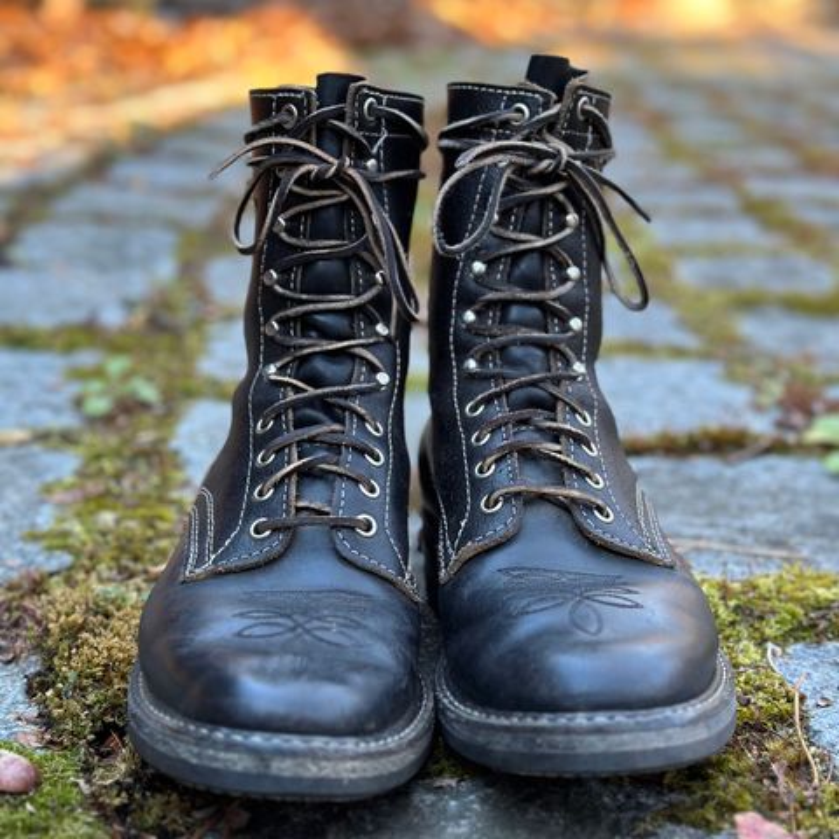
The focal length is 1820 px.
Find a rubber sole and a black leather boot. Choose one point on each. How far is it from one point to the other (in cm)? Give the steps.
Rubber sole: pixel (275, 754), depth ~ 66.6 cm
Black leather boot: pixel (303, 483), depth ~ 78.1 cm
Offset across the image ~ 9.5 cm
Depth offset = 78.1 - 66.6 = 11.5 cm
Total distance = sqrt(offset across the image**2 + depth offset**2) = sqrt(9.5**2 + 11.5**2) = 14.9 cm
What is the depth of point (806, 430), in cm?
112.9
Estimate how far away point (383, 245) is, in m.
0.80
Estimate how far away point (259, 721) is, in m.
0.67
